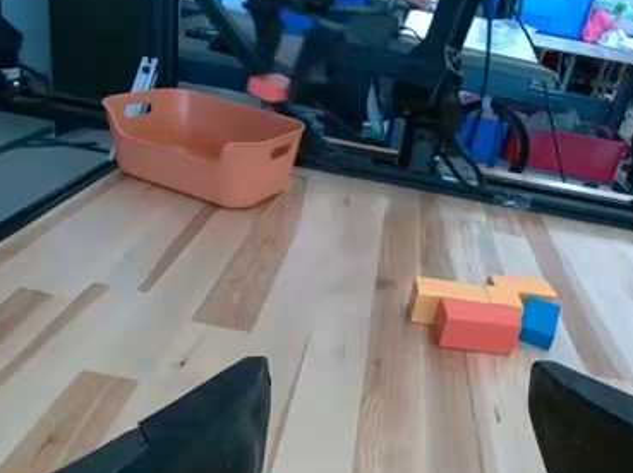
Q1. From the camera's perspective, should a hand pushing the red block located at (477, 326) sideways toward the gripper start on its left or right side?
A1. Right

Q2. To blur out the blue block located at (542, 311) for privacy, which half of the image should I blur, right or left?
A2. Right

